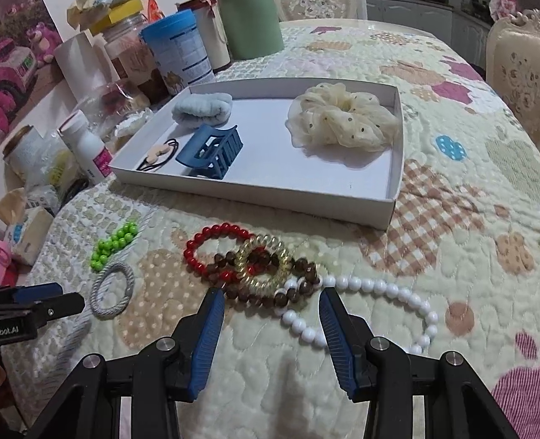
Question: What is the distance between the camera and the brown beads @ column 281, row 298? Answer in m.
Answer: Seen from the camera, the brown beads @ column 281, row 298 lies at a depth of 0.168 m.

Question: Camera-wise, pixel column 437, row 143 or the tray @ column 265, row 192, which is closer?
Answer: Out of pixel column 437, row 143 and the tray @ column 265, row 192, closest to the camera is the tray @ column 265, row 192.

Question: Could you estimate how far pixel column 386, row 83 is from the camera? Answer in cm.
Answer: From the viewpoint of this photo, pixel column 386, row 83 is 34.4 cm away.

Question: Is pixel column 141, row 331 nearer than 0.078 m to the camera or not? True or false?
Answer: false

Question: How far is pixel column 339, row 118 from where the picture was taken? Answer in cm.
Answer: From where the picture was taken, pixel column 339, row 118 is about 23.3 cm away.

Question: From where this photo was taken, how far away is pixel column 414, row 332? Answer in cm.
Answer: The camera sees pixel column 414, row 332 at a depth of 14.3 cm.

